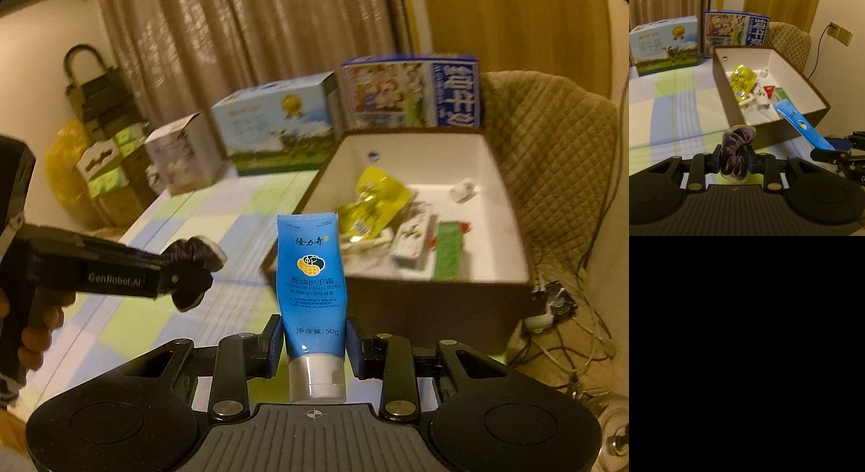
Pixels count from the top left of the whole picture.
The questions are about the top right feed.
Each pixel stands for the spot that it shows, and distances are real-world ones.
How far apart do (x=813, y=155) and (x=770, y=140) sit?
0.470 ft

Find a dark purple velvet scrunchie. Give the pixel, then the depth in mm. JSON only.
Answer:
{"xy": [736, 154], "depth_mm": 131}

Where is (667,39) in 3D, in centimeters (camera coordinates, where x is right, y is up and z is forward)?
(-28.5, 28.6, 36.9)

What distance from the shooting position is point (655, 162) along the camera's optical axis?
254 millimetres

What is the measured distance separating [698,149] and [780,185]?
10.96 inches

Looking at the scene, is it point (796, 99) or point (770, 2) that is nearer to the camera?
point (796, 99)

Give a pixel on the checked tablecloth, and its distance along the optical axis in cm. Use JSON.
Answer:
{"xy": [666, 113], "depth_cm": 34.7}

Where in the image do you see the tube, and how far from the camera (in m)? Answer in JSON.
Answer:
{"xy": [802, 125], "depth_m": 0.192}

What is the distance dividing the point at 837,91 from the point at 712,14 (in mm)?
789

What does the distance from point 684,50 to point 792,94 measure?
0.438 metres

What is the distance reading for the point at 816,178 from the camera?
64 millimetres

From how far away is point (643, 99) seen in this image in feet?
1.168

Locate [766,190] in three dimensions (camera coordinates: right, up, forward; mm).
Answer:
(10, -36, 60)

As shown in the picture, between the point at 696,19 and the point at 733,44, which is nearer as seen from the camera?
the point at 696,19

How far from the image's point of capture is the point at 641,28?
303 mm

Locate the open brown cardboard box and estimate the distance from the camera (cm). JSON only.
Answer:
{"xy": [775, 131], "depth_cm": 27.7}

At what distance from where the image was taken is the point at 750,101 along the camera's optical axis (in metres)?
0.400

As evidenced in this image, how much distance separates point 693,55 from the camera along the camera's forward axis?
18.56 inches

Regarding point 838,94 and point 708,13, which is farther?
point 838,94

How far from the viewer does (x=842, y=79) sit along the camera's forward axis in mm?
631

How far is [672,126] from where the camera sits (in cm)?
32.6
